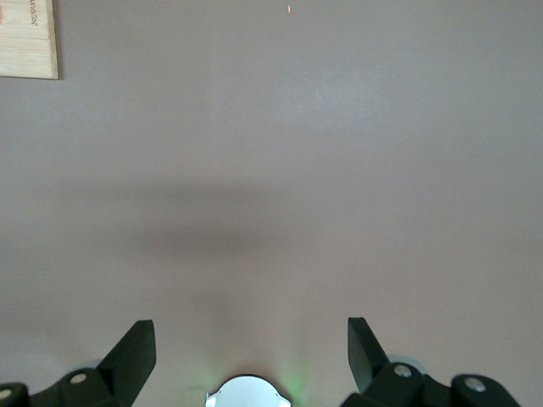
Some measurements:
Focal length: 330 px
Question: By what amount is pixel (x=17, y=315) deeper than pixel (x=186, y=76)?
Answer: 112 millimeters.

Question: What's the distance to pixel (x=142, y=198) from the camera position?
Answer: 634 millimeters.

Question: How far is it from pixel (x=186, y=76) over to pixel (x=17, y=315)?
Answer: 617 millimeters.

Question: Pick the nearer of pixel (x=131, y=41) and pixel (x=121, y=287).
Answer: Pixel (x=131, y=41).

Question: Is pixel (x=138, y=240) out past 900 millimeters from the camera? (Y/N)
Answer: N.

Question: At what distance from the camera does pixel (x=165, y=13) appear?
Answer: 561 millimeters.

